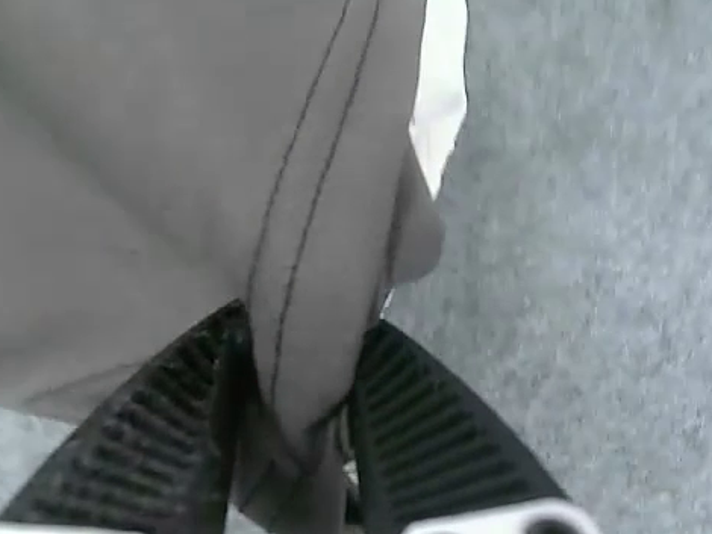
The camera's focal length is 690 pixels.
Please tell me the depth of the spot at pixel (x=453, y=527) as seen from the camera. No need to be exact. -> 3 inches
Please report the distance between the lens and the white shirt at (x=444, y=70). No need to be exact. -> 8 inches
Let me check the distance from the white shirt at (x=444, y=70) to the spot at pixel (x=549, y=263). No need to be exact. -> 3 inches
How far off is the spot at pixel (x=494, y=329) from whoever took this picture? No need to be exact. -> 10 inches
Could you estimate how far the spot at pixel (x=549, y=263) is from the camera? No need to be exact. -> 10 inches
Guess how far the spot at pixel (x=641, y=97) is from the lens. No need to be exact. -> 9 inches
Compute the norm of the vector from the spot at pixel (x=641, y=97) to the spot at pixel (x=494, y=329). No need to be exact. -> 4 inches
